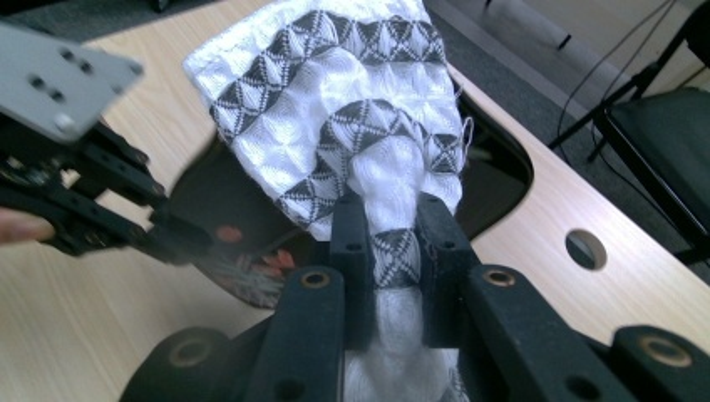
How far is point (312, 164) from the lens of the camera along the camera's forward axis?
9.4 cm

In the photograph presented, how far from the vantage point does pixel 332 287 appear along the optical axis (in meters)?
0.07

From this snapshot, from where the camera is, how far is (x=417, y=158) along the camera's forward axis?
0.09 m

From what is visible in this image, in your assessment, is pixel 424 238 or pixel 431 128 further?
pixel 431 128

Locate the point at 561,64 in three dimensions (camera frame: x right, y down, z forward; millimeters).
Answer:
(931, -611, 1624)

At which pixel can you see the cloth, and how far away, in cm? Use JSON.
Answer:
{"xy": [335, 92], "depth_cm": 9.5}

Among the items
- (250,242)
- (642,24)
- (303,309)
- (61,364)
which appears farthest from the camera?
(642,24)

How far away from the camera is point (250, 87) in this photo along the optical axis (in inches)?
3.75

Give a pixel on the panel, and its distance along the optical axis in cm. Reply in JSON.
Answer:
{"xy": [252, 255], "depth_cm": 24.4}

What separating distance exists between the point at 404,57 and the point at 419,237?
5.4 centimetres

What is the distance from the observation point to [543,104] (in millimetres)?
1486

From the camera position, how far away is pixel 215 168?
180 millimetres

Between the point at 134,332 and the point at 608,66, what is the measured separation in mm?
1886

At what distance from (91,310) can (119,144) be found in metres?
0.16

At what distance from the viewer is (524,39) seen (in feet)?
5.51

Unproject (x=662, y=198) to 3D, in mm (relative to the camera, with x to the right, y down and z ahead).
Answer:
(721, -5, 846)

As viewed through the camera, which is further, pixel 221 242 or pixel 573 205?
pixel 573 205

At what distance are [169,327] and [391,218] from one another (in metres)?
0.28

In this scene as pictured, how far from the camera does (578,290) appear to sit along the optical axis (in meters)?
0.38
